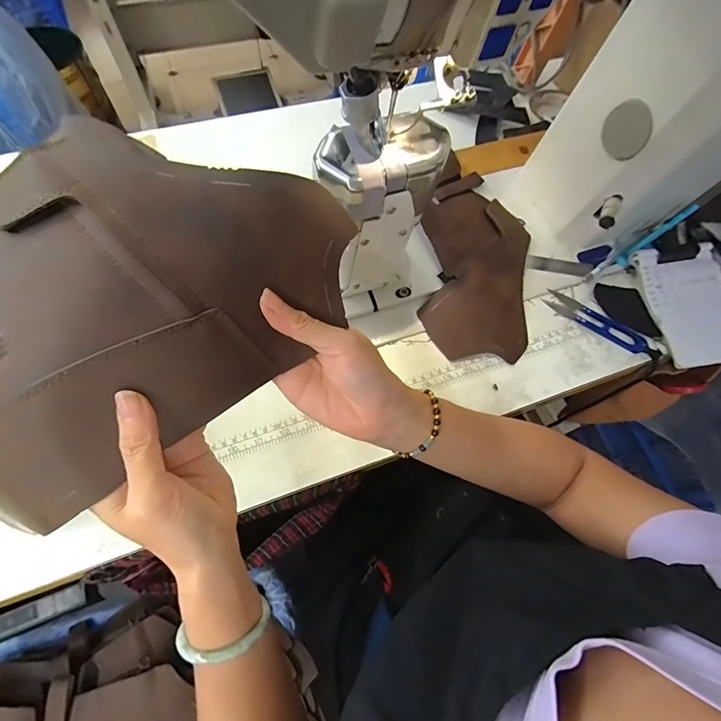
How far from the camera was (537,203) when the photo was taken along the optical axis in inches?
19.12

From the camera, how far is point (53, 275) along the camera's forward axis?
0.643 ft

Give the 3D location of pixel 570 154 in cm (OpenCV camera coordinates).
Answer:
(23.4, -22.9, 41.9)

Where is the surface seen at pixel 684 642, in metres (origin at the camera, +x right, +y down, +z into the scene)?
(0.156, 0.135, 0.181)

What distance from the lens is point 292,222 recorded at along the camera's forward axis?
0.23 metres

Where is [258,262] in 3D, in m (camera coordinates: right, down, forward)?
(-0.059, -0.057, 0.220)

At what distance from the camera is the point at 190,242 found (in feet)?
0.68

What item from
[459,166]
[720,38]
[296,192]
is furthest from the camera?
[459,166]

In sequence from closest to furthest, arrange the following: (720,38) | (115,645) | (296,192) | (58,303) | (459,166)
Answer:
(58,303) → (296,192) → (720,38) → (115,645) → (459,166)

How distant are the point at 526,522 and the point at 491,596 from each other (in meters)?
0.15

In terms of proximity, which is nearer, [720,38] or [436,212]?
[720,38]

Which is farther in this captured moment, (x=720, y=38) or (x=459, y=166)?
(x=459, y=166)

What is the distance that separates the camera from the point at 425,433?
277 millimetres

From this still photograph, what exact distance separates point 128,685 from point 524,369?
19.74 inches

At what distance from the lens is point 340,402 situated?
0.825ft

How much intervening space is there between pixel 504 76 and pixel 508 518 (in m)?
0.68

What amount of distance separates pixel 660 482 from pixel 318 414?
36.04 inches

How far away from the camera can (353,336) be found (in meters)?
0.24

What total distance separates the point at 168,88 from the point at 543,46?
165.1cm

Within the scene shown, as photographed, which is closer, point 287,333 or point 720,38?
point 287,333

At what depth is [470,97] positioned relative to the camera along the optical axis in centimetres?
24.5

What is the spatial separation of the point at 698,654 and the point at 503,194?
1.620 ft

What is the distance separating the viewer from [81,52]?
1.27 metres
